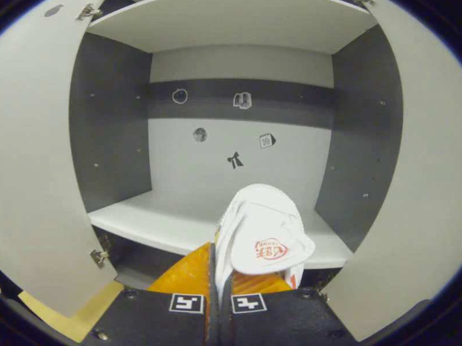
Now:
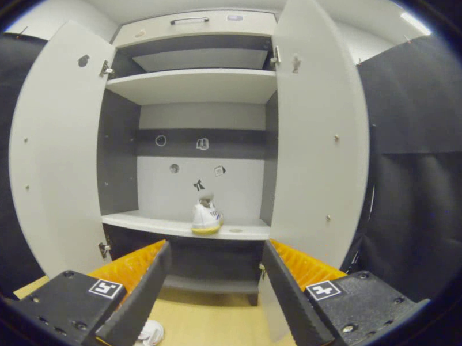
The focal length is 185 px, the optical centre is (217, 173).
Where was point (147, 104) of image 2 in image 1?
[160, 50]
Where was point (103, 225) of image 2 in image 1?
[93, 228]
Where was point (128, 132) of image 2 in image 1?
[132, 87]
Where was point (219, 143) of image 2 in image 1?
[266, 100]
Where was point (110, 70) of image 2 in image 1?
[95, 11]
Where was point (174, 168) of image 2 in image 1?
[200, 134]
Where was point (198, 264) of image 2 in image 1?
hidden
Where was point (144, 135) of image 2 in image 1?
[156, 90]
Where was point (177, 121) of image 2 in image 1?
[204, 69]
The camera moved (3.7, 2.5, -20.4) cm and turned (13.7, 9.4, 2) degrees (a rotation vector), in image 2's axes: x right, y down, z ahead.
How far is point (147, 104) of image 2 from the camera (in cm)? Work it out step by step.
Match in image 1: (160, 50)
Lens distortion: too large to triangulate
Estimated depth ~ 63.1 cm
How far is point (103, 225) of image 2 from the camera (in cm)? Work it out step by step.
Match in image 1: (93, 228)
Lens distortion: too large to triangulate
Estimated depth ~ 43.2 cm
